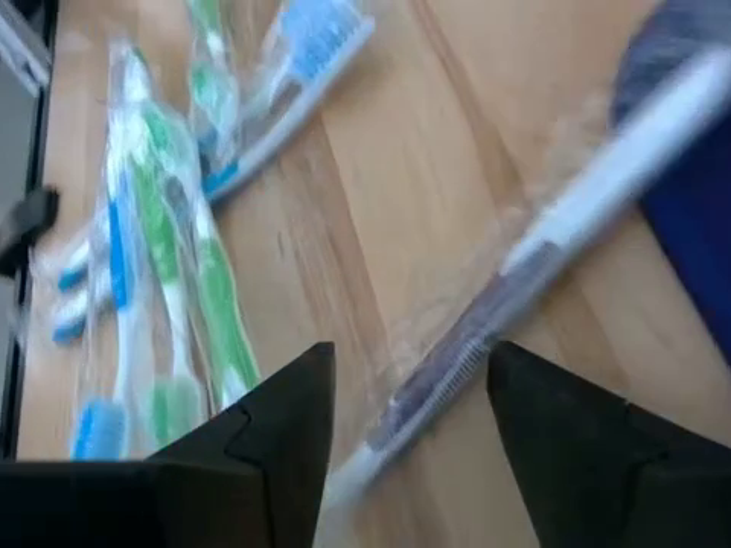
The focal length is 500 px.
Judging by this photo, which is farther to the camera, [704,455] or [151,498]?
[704,455]

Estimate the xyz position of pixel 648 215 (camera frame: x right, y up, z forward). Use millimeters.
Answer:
(59, 12, 103)

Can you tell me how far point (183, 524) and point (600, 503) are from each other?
0.180 feet

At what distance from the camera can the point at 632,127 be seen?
0.097m

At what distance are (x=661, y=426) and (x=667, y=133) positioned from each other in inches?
2.23

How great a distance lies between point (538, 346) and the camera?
10.8cm

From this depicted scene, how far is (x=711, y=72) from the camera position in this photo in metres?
0.091

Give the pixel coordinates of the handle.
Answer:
(462, 343)

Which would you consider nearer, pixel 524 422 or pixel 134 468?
pixel 134 468

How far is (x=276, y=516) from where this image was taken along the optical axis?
6.2cm

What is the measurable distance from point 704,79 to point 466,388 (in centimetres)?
7.8

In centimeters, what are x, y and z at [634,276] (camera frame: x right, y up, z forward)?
(5.6, 0.0, 10.3)

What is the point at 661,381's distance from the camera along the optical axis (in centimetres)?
9.5

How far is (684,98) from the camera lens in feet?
0.303

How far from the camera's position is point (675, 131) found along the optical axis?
93 mm

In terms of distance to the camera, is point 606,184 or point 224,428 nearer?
point 224,428

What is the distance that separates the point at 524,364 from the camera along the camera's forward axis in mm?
92
